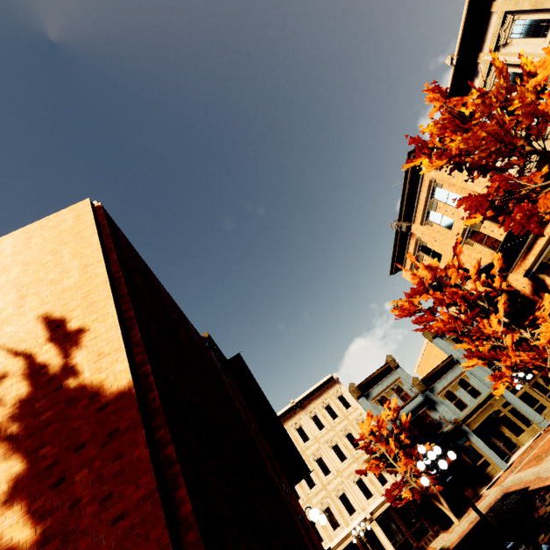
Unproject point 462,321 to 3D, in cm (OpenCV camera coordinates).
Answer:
(999, 250, 1497)

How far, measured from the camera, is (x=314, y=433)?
25.8m

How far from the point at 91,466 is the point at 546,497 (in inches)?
700

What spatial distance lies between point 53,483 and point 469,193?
1120 centimetres

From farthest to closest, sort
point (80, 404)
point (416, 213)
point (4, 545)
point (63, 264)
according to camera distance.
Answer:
point (416, 213)
point (63, 264)
point (80, 404)
point (4, 545)

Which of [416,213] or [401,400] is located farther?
[401,400]

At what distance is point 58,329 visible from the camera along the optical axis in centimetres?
426

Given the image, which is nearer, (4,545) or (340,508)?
(4,545)

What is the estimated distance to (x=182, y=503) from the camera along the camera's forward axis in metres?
2.65

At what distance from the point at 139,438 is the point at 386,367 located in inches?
1139

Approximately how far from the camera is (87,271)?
513cm

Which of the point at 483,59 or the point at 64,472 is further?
the point at 483,59

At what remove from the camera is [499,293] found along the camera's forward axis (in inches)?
620

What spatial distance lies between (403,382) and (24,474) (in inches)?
1166

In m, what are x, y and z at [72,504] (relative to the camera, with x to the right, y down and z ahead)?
(-1.92, 2.17, 2.63)

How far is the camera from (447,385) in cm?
2591

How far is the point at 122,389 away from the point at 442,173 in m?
20.1

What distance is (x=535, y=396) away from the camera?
79.2 feet

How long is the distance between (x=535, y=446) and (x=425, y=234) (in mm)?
17700

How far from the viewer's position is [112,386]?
3.40m

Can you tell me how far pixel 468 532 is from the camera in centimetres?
1613

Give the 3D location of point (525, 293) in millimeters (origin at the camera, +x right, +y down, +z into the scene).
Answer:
(15102, 1147, 17033)

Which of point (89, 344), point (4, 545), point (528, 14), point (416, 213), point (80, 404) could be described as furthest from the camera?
point (416, 213)
